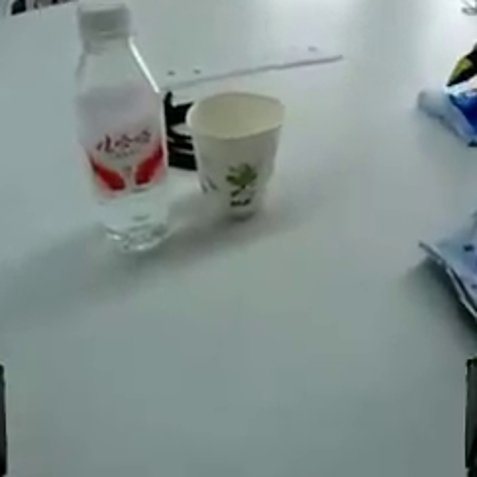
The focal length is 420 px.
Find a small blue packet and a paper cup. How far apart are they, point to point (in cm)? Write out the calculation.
Small blue packet: at (460, 105), depth ≈ 43.2 cm
Paper cup: at (232, 150), depth ≈ 28.1 cm
Offset in the image plane ≈ 28.7 cm
Depth offset = 43.2 - 28.1 = 15.1 cm
Straight-line distance = √(offset in the image plane² + depth offset²) = √(28.7² + 15.1²) = 32.4 cm
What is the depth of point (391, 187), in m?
0.359
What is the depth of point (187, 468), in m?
0.183
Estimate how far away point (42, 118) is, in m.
0.454
